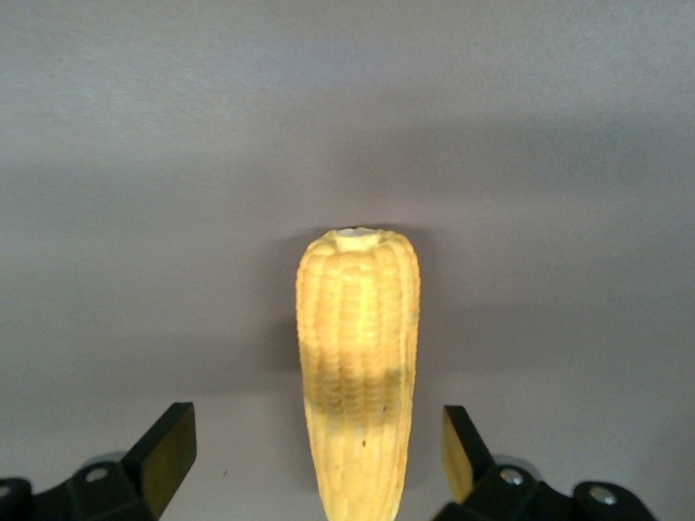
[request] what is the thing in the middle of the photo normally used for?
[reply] eating as food
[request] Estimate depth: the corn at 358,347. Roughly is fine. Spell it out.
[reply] Sixteen centimetres
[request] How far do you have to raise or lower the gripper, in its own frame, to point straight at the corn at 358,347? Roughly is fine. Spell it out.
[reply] Three centimetres up
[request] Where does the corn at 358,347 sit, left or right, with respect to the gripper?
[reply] Right
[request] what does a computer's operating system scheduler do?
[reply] it decides which program gets to run on the processor and when.
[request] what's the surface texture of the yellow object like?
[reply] bumpy rows of kernels
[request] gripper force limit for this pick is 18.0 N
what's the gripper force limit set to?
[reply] 18.0 N
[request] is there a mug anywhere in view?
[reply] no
